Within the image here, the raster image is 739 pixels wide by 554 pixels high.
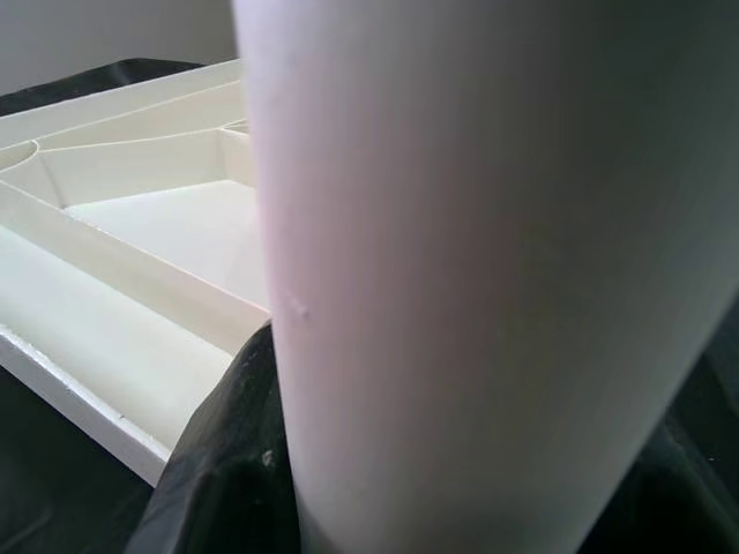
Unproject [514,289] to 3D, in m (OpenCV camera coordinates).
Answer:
(0.016, 0.002, 0.052)

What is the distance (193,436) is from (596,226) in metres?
0.06

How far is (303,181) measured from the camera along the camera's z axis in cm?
5.6

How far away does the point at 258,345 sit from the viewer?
7.4cm

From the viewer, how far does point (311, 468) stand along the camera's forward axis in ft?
0.20

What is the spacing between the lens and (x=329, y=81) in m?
0.05

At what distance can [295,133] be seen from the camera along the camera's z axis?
55 mm

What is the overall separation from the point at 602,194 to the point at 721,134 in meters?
0.01

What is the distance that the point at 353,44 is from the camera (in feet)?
0.15

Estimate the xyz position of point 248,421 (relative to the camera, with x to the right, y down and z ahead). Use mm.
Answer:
(-15, 19, 59)

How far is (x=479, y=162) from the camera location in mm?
47

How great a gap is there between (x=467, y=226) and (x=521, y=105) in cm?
1.3

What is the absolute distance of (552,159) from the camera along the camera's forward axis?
0.05 metres

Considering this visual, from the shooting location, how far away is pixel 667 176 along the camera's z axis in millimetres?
47

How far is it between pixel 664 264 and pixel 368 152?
3.6 centimetres

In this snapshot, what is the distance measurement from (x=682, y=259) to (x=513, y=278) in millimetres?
21

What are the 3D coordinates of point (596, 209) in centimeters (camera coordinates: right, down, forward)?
(2.3, -0.6, 4.8)
